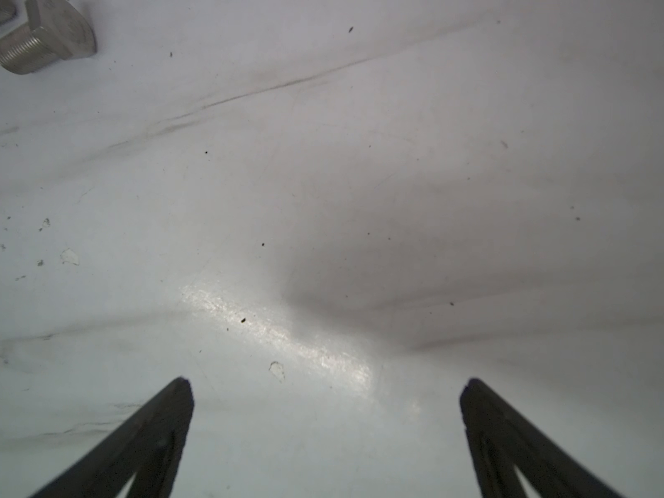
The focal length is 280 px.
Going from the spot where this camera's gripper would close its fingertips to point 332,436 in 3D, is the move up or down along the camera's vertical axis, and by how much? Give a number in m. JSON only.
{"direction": "down", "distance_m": 0.043}

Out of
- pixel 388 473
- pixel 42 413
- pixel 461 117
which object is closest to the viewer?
pixel 461 117

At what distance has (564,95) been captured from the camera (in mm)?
112

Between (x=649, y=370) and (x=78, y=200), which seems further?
(x=78, y=200)

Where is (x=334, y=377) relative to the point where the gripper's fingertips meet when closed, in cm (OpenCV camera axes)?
(0.5, 1.4, 4.5)

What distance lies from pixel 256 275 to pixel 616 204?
15.8 centimetres

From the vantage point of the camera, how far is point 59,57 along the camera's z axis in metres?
0.138

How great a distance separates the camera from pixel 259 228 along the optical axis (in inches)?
5.44

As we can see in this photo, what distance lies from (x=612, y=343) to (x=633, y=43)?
11.1cm

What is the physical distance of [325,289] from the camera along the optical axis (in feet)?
0.449

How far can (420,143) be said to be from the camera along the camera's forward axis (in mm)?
122

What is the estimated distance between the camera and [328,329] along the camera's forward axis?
139mm

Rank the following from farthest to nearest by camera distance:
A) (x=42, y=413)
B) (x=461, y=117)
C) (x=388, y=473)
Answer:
(x=42, y=413) > (x=388, y=473) > (x=461, y=117)

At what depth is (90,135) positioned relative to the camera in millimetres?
147

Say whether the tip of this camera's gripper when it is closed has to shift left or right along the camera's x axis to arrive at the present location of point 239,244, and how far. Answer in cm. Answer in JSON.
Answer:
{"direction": "left", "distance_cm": 4.4}

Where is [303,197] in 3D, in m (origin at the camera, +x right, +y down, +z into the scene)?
(-0.014, -0.024, 0.133)

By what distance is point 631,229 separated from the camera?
0.373 feet

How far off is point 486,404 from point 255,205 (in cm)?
11.7

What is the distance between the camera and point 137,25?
0.136 meters

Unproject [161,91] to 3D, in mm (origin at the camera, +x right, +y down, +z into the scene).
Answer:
(-88, -76, 138)

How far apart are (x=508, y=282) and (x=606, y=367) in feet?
0.166

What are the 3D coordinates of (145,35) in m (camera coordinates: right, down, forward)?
(-0.096, -0.103, 0.136)

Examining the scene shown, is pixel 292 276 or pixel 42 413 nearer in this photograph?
pixel 292 276

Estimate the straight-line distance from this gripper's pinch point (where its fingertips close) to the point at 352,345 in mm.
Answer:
44

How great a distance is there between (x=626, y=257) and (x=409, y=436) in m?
0.118

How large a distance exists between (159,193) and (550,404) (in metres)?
0.209
